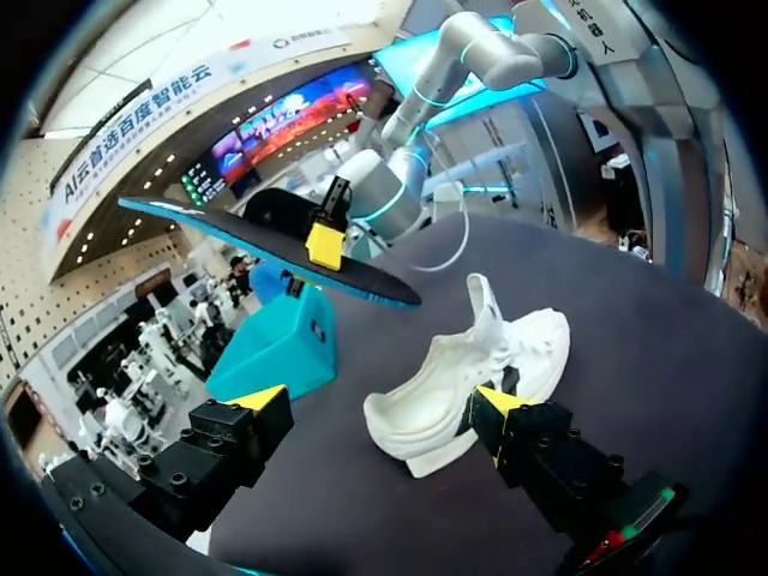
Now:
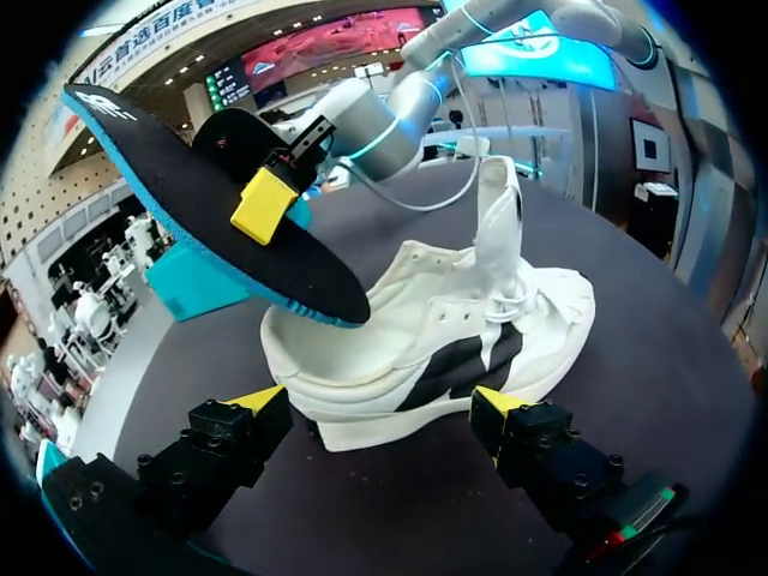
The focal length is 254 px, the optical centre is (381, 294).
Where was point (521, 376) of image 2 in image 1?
[523, 392]
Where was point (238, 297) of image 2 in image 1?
[297, 391]
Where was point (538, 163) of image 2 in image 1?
[510, 182]
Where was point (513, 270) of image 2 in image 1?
[500, 337]
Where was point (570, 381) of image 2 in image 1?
[564, 384]
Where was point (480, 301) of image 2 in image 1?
[485, 361]
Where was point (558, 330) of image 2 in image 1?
[542, 357]
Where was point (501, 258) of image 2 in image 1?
[491, 334]
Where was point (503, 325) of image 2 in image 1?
[504, 369]
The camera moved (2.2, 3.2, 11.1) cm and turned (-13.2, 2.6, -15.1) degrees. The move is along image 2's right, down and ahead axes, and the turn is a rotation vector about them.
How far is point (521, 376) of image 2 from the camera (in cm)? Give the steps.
Match in image 1: (523, 392)
Lens distortion: too large to triangulate
Depth ~ 15.7 cm
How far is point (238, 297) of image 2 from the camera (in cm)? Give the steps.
Match in image 1: (297, 391)
Lens distortion: too large to triangulate
Depth ~ 41.5 cm
